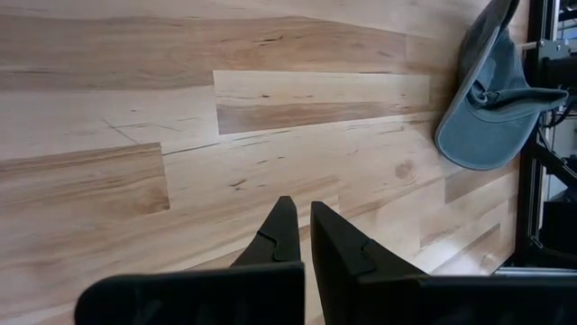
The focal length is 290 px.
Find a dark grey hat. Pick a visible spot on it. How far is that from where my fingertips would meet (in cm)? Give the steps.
Where the fingertips would meet: at (317, 216), depth ~ 11.0 cm
Dark grey hat: at (498, 106), depth ~ 42.4 cm
Ahead = object depth - fingertip depth = 42.4 - 11.0 = 31.4 cm
Right of the fingertips ~ 29.4 cm
Down from the fingertips ~ -10.4 cm
Straight-line distance = sqrt(ahead**2 + right**2 + down**2) = sqrt(31.4**2 + 29.4**2 + (-10.4)**2) = 44.3 cm
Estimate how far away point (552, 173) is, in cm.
55.9
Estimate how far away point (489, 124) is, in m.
0.410
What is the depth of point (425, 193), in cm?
40.4
